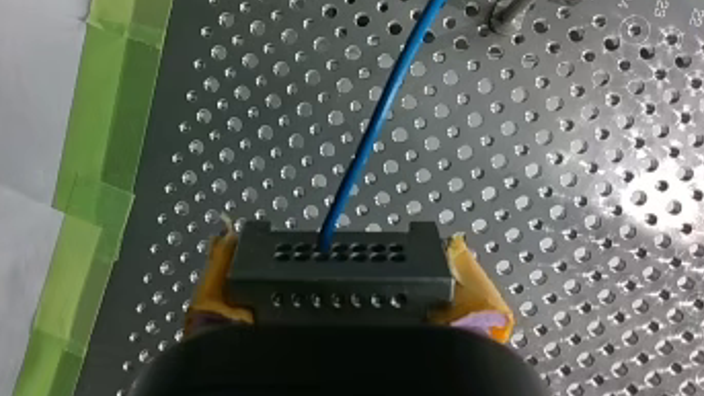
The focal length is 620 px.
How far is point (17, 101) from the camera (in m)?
0.397
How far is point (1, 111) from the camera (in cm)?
39.9
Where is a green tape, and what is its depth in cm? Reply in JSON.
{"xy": [113, 62], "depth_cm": 38.6}
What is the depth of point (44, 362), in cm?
41.0
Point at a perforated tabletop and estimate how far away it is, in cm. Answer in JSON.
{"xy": [612, 216], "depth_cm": 35.9}
